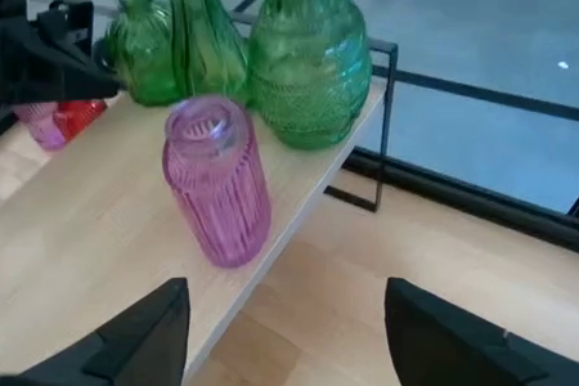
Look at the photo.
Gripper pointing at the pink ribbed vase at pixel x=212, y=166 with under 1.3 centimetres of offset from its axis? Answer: No.
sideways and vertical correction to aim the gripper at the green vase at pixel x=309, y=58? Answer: Right: 2.2 centimetres / up: 6.2 centimetres.
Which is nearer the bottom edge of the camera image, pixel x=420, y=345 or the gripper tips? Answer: Pixel x=420, y=345.
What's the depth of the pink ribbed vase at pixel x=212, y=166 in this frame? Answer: ~18.8 centimetres.
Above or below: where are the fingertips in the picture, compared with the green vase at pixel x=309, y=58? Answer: Below.
